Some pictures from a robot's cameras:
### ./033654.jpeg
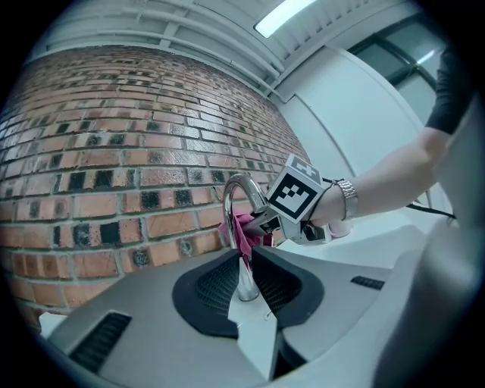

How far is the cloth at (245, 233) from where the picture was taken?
Looking through the camera, the cloth at (245, 233) is about 23.5 cm away.
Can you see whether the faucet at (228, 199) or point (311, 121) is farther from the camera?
Of the faucet at (228, 199) and point (311, 121), the one sitting further away is point (311, 121).
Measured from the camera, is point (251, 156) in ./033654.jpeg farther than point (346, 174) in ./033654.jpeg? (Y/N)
N
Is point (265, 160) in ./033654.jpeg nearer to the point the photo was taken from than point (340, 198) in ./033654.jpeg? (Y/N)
N
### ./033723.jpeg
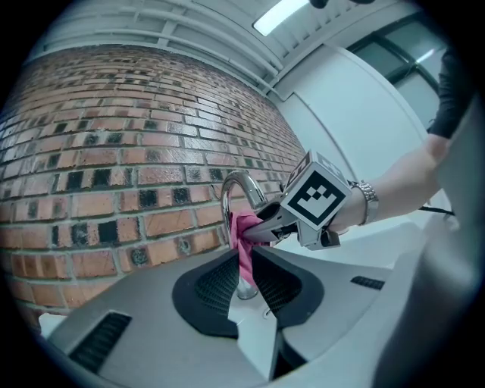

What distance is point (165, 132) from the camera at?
The estimated depth of point (165, 132) from the camera is 29.4 cm.
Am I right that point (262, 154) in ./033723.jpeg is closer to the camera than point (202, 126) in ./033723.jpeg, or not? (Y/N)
N
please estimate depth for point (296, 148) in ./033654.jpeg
The camera is separated from point (296, 148) in ./033654.jpeg by 110.3 cm.
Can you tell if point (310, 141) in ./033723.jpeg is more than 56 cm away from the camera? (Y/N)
Y
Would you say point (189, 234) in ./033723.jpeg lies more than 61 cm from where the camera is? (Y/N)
N
